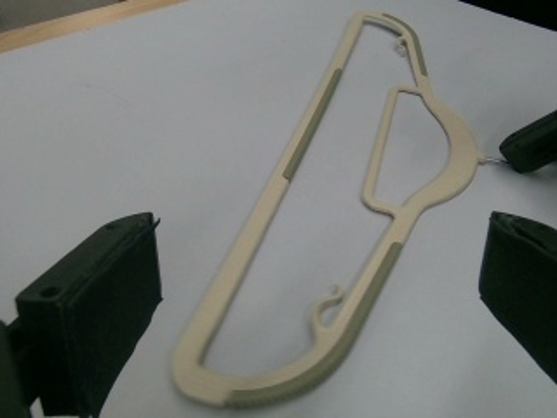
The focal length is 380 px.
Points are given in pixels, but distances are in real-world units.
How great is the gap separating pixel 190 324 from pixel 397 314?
100 mm

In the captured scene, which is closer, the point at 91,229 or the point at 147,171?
the point at 91,229

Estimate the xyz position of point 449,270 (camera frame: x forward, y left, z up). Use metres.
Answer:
(0.203, -0.093, -0.033)

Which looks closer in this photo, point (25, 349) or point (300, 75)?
point (25, 349)

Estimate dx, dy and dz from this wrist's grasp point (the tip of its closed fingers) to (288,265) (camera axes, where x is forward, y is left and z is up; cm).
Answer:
(8.7, 0.5, -2.2)

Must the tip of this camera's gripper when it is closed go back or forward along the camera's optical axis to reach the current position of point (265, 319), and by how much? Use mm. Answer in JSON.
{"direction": "forward", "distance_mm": 66}

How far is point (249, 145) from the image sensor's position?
0.266 metres

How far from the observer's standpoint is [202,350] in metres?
0.167

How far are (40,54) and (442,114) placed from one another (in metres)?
0.351

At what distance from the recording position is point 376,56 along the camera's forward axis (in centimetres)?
36.3

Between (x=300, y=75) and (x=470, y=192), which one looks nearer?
(x=470, y=192)

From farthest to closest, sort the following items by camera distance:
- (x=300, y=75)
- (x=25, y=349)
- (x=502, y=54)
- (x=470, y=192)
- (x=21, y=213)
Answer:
1. (x=502, y=54)
2. (x=300, y=75)
3. (x=470, y=192)
4. (x=21, y=213)
5. (x=25, y=349)

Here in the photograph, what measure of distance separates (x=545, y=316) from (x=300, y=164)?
191 millimetres

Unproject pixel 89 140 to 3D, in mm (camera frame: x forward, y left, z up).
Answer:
(261, 131, 48)

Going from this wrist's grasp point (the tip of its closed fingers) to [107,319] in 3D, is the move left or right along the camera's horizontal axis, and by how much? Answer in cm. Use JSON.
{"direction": "left", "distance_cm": 4.3}

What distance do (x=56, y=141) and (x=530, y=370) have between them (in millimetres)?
305

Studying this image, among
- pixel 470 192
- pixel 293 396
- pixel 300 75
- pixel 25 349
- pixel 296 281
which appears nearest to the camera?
pixel 25 349

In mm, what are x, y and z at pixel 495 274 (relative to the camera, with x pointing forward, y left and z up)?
(87, -51, -15)

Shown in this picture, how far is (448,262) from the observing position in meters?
0.207

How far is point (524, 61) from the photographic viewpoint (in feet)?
1.218

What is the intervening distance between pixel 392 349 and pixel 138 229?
0.135 meters

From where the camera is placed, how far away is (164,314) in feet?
0.586

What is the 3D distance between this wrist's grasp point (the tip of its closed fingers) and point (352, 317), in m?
0.086

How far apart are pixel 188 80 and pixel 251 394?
10.01 inches

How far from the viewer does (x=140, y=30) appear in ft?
1.231

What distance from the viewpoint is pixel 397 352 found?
0.564 feet

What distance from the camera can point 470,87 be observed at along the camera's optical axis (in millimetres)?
334
